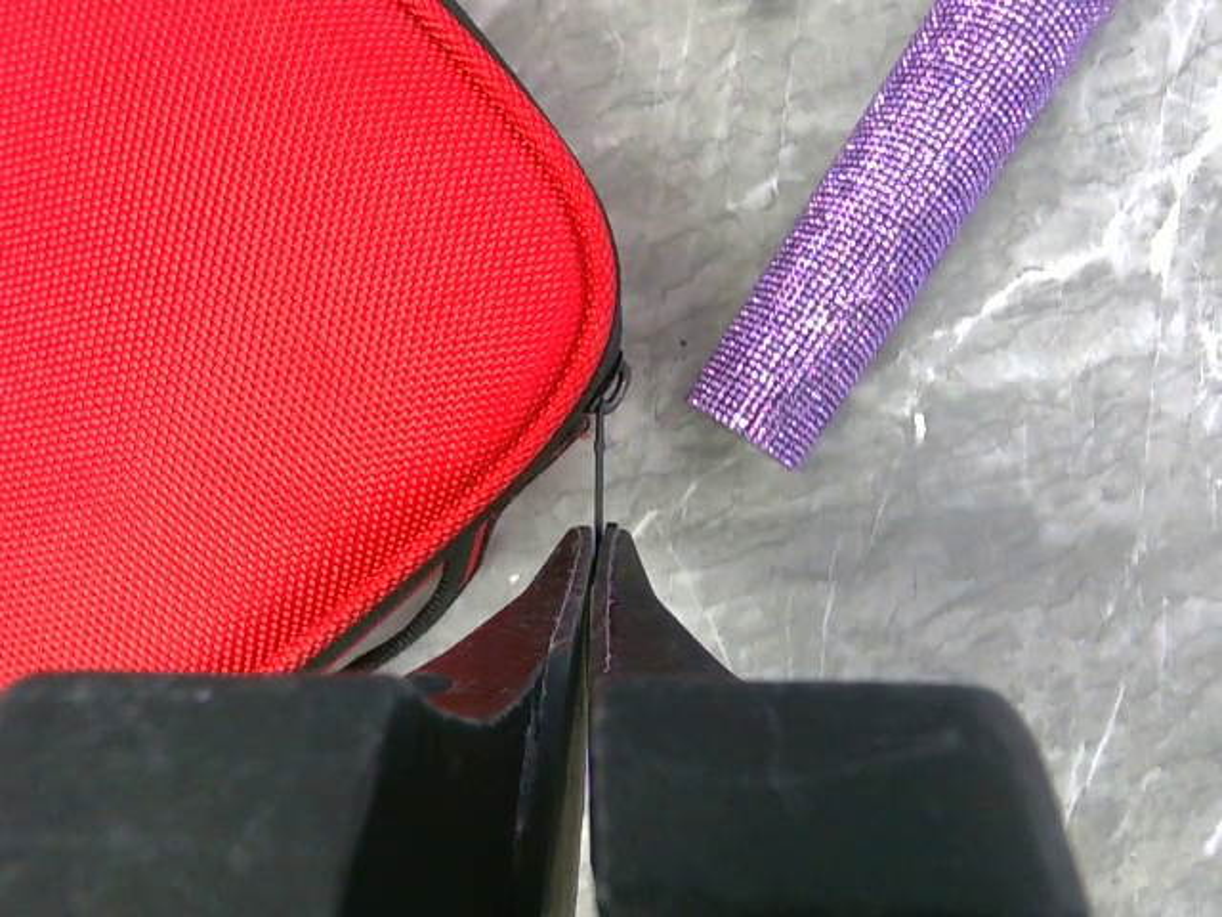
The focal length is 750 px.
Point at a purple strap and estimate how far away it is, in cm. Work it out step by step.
Position in the image: (969, 85)
Opposite edges: (839, 158), (954, 237)
Span in the image = √((954 − 839)² + (237 − 158)²) = 140 px
Real span ≈ 3.6 cm
Depth = focal length × real span / span in the image = 750 × 3.6 / 140 = 19.3 cm
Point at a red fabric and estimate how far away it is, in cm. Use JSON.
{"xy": [308, 258], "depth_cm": 13.9}
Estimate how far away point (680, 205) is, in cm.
22.4
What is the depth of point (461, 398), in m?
0.14
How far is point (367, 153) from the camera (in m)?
0.14
